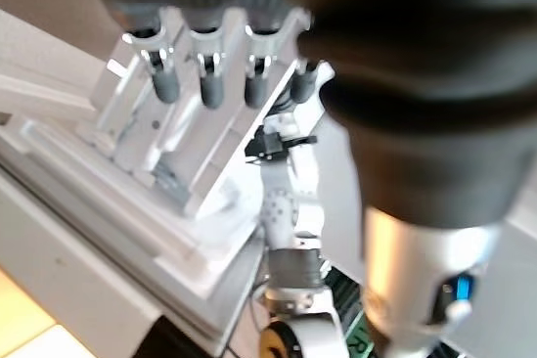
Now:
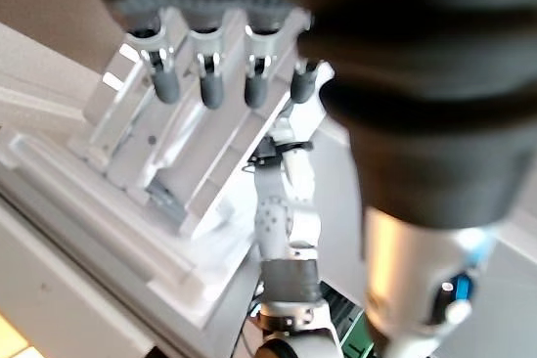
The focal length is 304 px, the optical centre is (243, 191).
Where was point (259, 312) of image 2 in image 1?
[264, 295]
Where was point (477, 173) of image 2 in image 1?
on the gripper
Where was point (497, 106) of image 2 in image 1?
on the gripper
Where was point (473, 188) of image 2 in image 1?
on the gripper
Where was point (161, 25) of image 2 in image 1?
on the gripper
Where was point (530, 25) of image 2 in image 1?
on the gripper
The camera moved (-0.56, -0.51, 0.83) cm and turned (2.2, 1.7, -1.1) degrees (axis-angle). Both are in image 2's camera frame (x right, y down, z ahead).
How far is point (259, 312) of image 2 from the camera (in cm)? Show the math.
In image 1: (264, 295)
Lens distortion: small
With the camera's turn undone = (264, 295) rotated by (-2.2, -1.7, 1.1) degrees = (253, 308)
Disparity in x = 253 - 259 = -6 px, too small to triangulate
Estimated depth ~ 31.0 cm
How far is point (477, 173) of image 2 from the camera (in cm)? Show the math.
In image 1: it moves with the camera, so can't triangulate
Estimated depth ~ 6.0 cm
